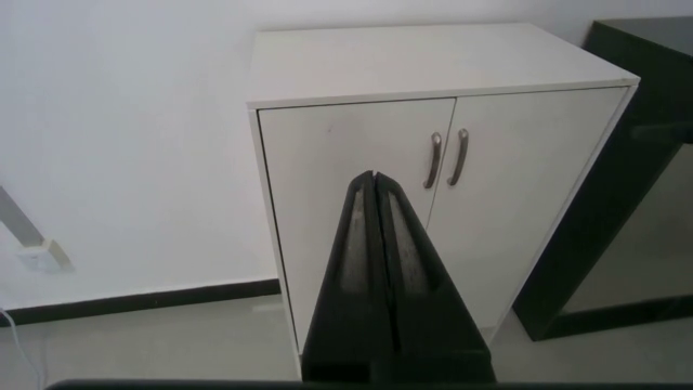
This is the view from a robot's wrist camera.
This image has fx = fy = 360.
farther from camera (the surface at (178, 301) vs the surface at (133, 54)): surface at (178, 301)
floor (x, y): (164, 347)
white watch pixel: not in view
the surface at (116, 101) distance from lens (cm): 60.7
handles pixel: (460, 158)
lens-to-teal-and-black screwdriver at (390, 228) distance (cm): not in view
